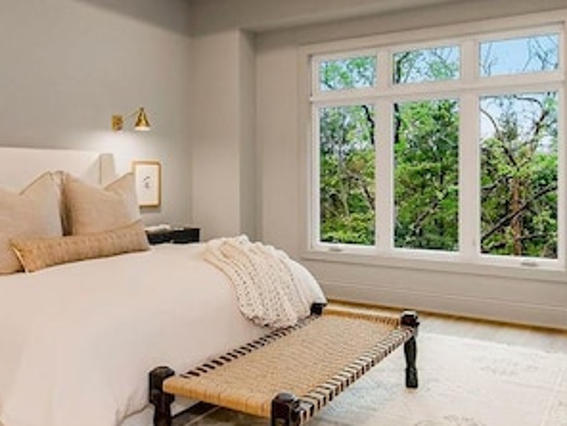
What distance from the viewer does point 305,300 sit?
143 inches

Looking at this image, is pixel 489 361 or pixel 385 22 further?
pixel 385 22

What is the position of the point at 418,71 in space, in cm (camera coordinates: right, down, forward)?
(122, -130, 567)

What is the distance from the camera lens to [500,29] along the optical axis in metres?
5.22

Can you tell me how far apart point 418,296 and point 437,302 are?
0.58 ft

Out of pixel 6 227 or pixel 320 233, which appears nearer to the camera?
pixel 6 227

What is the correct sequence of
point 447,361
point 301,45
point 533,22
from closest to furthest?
point 447,361 < point 533,22 < point 301,45

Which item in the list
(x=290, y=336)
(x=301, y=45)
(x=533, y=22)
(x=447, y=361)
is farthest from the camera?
(x=301, y=45)

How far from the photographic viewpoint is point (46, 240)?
339 centimetres

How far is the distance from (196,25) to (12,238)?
3.69m

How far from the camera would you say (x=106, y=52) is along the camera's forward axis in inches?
206

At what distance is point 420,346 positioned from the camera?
439 centimetres

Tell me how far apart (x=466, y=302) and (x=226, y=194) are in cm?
244

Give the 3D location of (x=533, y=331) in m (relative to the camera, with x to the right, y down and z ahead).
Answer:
(1.91, 0.90, 4.99)

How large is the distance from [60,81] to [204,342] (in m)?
2.96

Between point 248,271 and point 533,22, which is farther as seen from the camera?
point 533,22

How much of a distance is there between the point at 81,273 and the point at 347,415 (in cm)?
151

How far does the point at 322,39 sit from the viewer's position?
5985 millimetres

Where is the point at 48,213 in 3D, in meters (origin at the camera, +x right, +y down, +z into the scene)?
(-1.44, 0.00, 3.65)

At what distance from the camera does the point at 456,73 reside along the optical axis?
5479 mm

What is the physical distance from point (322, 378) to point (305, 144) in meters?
3.86

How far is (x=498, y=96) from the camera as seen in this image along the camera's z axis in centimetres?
533

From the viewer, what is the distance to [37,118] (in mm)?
4629
